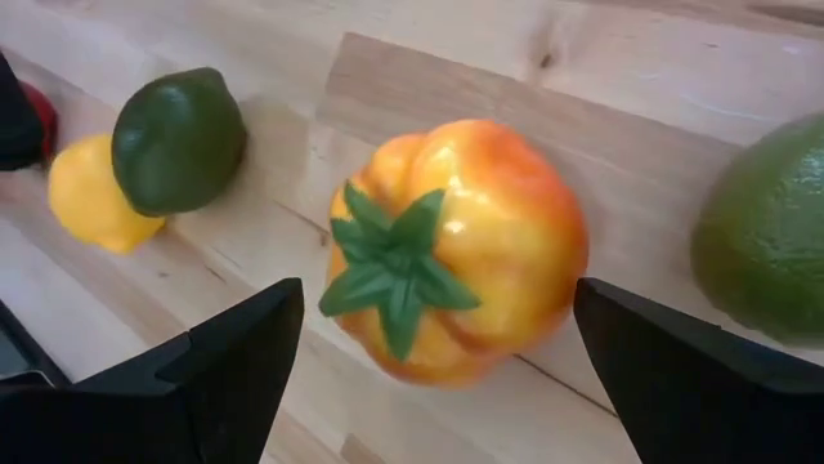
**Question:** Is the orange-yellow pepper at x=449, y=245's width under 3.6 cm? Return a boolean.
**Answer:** false

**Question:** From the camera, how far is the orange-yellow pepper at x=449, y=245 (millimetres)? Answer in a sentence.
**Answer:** From the viewpoint of this photo, the orange-yellow pepper at x=449, y=245 is 103 mm away.

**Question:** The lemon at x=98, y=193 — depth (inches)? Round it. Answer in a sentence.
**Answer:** Measured from the camera, the lemon at x=98, y=193 is 9 in away.

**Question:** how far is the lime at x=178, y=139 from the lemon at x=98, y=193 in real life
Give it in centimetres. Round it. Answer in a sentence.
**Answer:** The distance from the lemon at x=98, y=193 to the lime at x=178, y=139 is 8 cm.

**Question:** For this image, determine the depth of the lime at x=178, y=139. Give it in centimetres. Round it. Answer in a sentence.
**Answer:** The camera sees the lime at x=178, y=139 at a depth of 18 cm.

